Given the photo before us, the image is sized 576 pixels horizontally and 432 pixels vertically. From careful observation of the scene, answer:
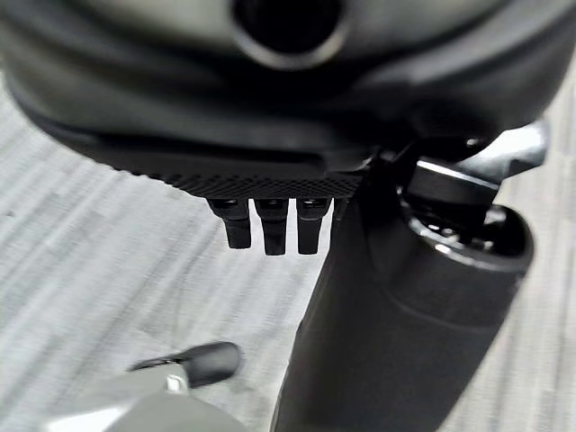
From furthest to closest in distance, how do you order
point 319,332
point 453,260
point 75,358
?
point 75,358
point 319,332
point 453,260

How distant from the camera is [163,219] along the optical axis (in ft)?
1.980

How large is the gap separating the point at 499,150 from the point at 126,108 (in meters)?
0.079

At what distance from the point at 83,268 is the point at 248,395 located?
0.424m

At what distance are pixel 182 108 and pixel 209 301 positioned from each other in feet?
1.863

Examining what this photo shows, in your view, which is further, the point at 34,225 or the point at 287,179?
the point at 34,225

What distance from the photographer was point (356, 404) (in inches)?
3.32

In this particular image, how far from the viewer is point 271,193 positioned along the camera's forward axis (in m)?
0.094

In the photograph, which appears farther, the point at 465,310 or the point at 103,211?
the point at 103,211

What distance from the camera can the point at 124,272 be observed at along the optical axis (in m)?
0.567

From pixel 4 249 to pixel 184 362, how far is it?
1.473 ft

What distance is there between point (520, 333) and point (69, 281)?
0.994m

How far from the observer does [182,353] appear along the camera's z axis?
0.522 metres

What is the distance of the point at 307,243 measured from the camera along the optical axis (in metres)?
0.175

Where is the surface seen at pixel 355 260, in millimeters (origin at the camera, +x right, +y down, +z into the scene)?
(15, 10, 77)

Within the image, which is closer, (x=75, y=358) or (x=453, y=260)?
(x=453, y=260)

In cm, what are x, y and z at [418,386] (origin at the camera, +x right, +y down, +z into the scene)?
(3.2, 4.4, 7.4)

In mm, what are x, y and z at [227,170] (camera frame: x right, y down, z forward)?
(-19, -15, 72)

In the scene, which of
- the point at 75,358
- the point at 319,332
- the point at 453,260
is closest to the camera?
the point at 453,260

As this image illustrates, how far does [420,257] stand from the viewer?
62 millimetres

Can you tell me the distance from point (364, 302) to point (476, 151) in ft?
0.150

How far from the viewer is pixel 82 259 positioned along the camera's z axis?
0.566m

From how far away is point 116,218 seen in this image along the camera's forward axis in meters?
0.595
